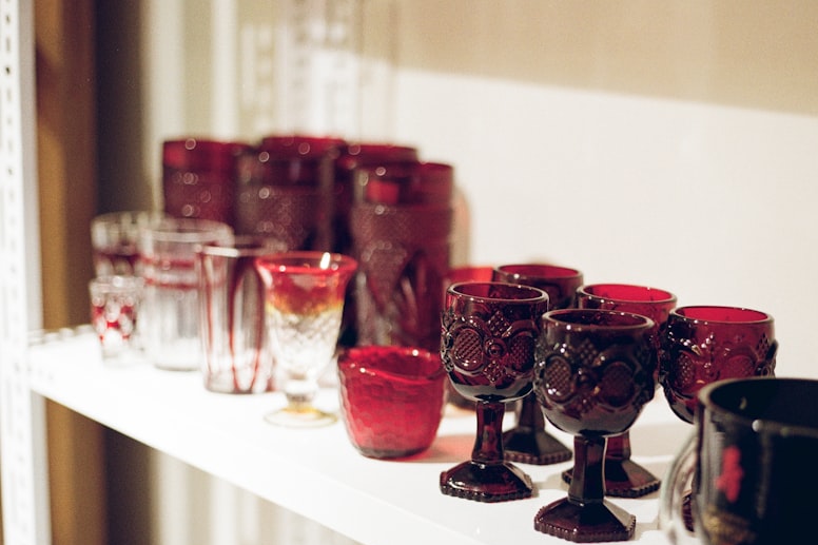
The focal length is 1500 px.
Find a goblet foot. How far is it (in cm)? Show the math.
Position in the image: (486, 482)
Edge pixels: (440, 480), (533, 485)
Size in pixels = √((533 - 440)² + (485 - 480)²) = 93 px
True size ≈ 5.0 cm
Distance from the camera = focal length × true size / size in pixels = 1500 × 5.0 / 93 = 80.6 cm
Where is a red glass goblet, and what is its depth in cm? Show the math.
Position in the image: (591, 408)
Edge pixels: (583, 541), (598, 311)
Size in pixels = √((598 - 583)² + (541 - 311)²) = 230 px
True size ≈ 11.3 cm
Distance from the camera = focal length × true size / size in pixels = 1500 × 11.3 / 230 = 73.7 cm
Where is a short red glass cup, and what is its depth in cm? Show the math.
Position in the image: (390, 398)
Edge pixels: (380, 346), (403, 455)
Size in pixels = √((403 - 380)² + (455 - 346)²) = 111 px
True size ≈ 6.4 cm
Distance from the camera = focal length × true size / size in pixels = 1500 × 6.4 / 111 = 86.5 cm
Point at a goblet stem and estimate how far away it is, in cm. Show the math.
Position in the image: (586, 502)
Edge pixels: (585, 542), (588, 435)
Size in pixels = √((588 - 585)² + (542 - 435)²) = 107 px
True size ≈ 5.4 cm
Distance from the camera = focal length × true size / size in pixels = 1500 × 5.4 / 107 = 75.7 cm
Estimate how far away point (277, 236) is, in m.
1.035
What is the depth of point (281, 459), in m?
0.842
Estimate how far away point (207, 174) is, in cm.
108.9
